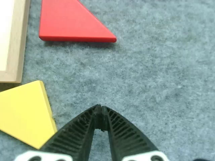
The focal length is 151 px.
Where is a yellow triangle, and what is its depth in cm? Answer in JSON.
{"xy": [23, 112], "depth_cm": 12.1}
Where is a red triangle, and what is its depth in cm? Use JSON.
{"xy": [69, 22], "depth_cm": 13.3}
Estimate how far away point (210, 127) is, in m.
0.135
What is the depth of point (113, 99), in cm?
13.4
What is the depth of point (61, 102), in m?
0.132
